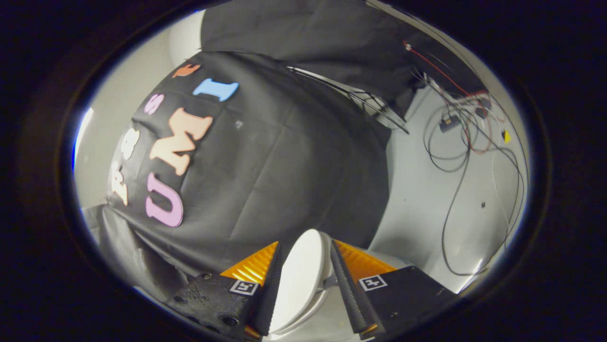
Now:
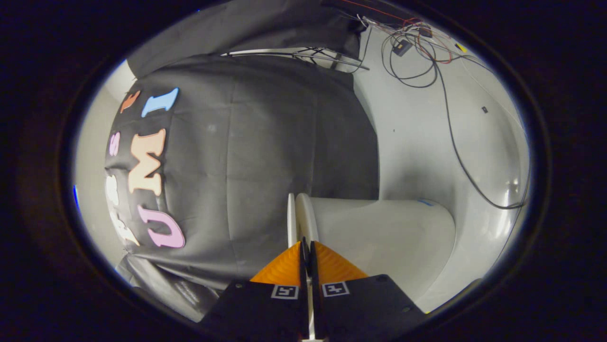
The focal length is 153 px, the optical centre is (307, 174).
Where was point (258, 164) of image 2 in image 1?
[286, 189]
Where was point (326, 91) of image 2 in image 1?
[365, 146]
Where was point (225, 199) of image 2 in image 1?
[241, 206]
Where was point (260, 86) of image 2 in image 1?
[315, 121]
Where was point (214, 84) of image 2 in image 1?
[274, 99]
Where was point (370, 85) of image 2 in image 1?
[402, 150]
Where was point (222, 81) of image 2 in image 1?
[283, 100]
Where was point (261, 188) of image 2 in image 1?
[278, 209]
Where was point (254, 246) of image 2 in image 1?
[247, 252]
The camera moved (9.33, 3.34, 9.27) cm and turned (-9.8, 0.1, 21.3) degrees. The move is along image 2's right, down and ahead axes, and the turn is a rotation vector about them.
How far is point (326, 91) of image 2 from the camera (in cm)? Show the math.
Match in image 1: (365, 146)
Lens distortion: too large to triangulate
Depth ~ 49.6 cm
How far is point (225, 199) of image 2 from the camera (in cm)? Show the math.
Match in image 1: (241, 206)
Lens distortion: too large to triangulate
Depth ~ 51.1 cm
